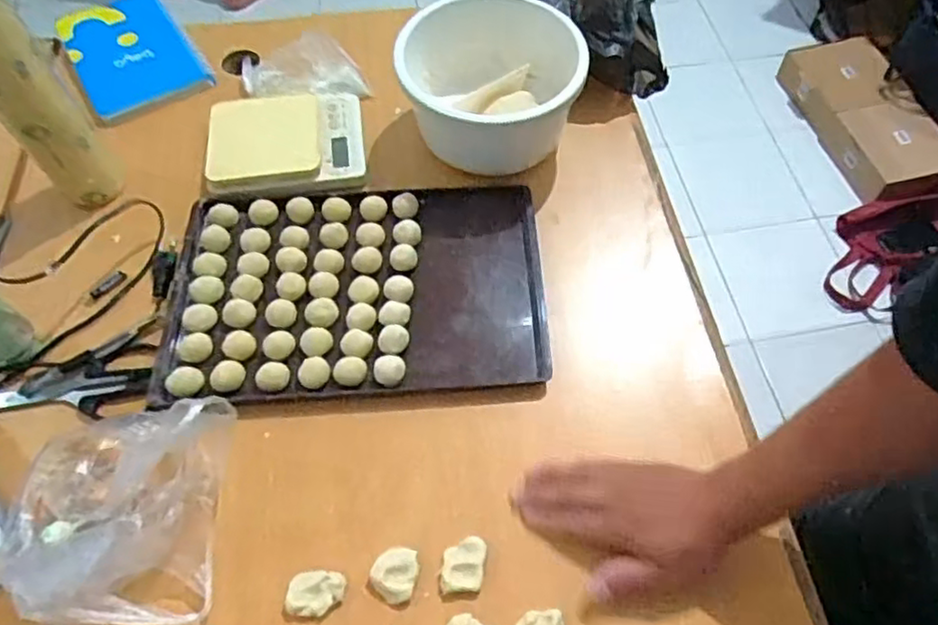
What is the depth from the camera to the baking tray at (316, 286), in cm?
70.0
